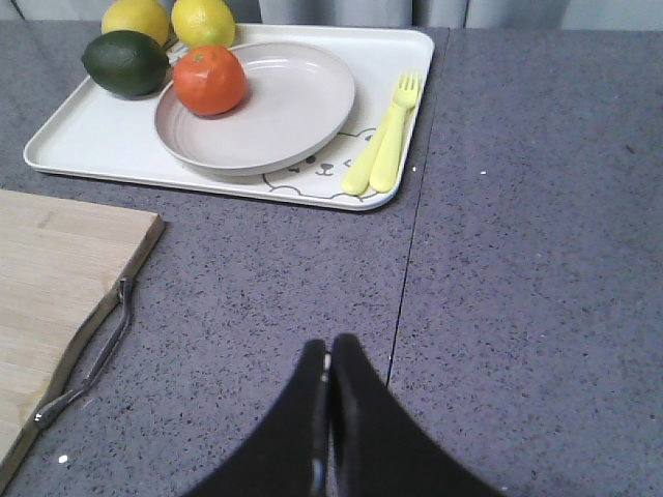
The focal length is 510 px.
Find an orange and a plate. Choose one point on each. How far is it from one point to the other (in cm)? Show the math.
Orange: at (210, 85), depth ≈ 49.1 cm
Plate: at (295, 106), depth ≈ 53.3 cm
Offset across the image ≈ 7.9 cm
Depth offset = 53.3 - 49.1 = 4.2 cm
Distance = √(offset across the image² + depth offset²) = √(7.9² + 4.2²) = 8.9 cm
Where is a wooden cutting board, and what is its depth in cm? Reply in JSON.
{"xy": [67, 251], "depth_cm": 41.6}
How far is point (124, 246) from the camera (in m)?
0.413
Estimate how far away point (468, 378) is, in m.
0.331
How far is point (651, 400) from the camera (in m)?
0.310
